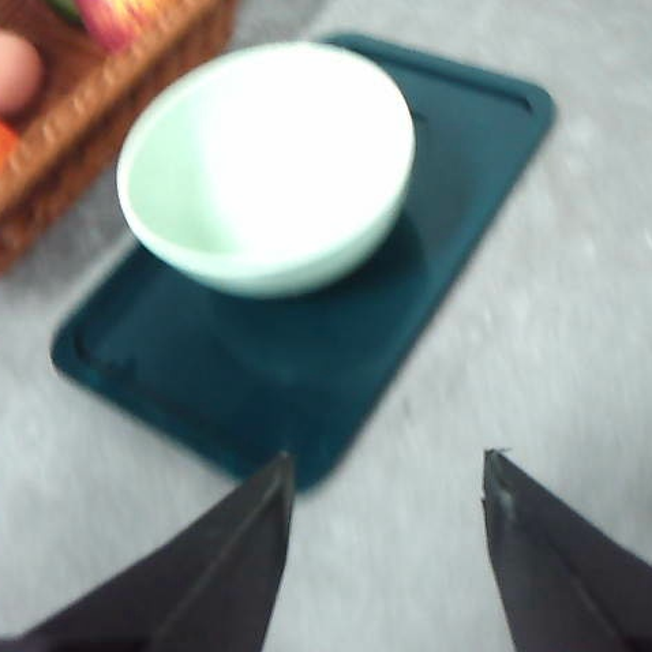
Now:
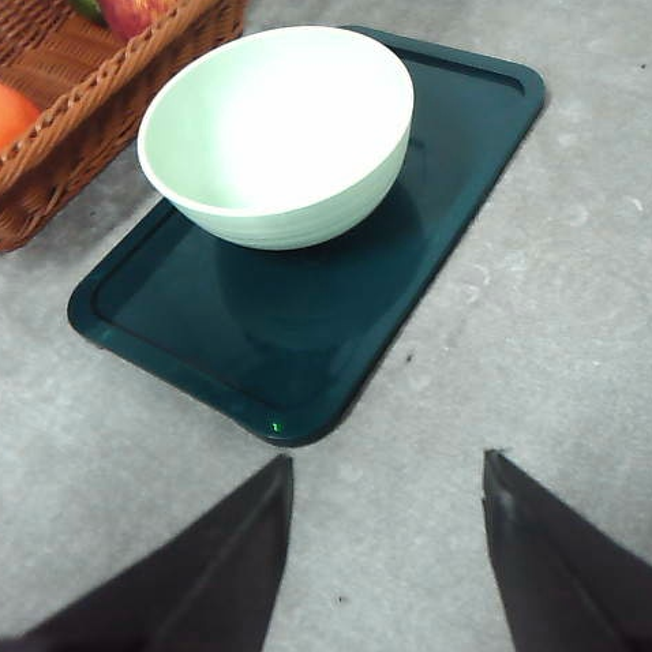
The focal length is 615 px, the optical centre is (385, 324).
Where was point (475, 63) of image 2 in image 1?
[478, 78]
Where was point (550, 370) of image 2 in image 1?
[554, 424]
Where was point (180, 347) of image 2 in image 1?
[168, 392]
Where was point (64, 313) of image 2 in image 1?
[48, 352]
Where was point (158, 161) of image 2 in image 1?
[141, 198]
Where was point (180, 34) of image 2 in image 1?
[164, 54]
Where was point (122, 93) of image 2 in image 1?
[103, 116]
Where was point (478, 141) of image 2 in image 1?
[480, 165]
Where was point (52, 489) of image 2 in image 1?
[36, 545]
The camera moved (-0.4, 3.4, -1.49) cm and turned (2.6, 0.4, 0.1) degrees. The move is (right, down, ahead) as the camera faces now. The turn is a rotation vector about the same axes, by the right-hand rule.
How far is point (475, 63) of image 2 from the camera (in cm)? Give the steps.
Match in image 1: (478, 78)
Lens distortion: small
Without the rotation = (478, 78) rotated by (-2.6, -0.4, -0.1) degrees = (472, 110)
Parallax in y = 110 - 63 = 47 px
Pixels from centre = 110 - 324 = -214 px
Depth = (focal length * move down - pixels from centre * move ahead) / parallax = (615 * 3.4 - (-214) * (-1.49)) / 47 = (2091 - 318.86) / 47 = 1772.14 / 47 = 37.7 cm
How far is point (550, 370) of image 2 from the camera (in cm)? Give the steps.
Match in image 1: (554, 424)
Lens distortion: small
Without the rotation = (554, 424) rotated by (-2.6, -0.4, -0.1) degrees = (551, 452)
Parallax in y = 452 - 370 = 82 px
Pixels from centre = 452 - 324 = 128 px
Depth = (focal length * move down - pixels from centre * move ahead) / parallax = (615 * 3.4 - 128 * (-1.49)) / 82 = (2091 - (-190.72)) / 82 = 2281.72 / 82 = 27.8 cm
